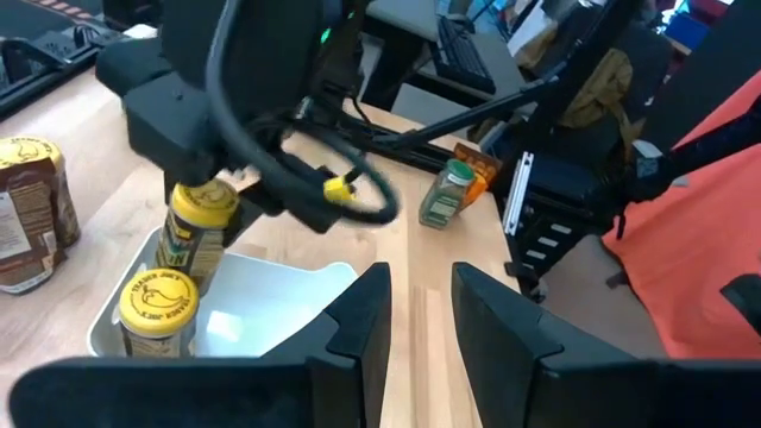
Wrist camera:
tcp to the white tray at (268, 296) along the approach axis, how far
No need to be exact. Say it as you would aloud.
Twenty-seven centimetres
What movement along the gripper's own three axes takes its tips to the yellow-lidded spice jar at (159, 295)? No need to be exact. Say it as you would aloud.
Seventeen centimetres to the left, nine centimetres down, fourteen centimetres forward
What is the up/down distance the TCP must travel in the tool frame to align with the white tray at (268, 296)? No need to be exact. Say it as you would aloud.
Seventeen centimetres down
